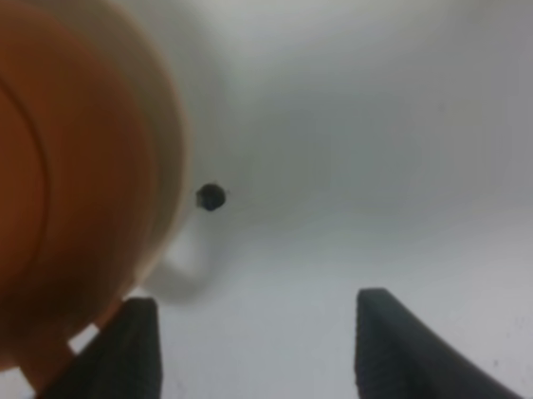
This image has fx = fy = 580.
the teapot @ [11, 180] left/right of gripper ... left
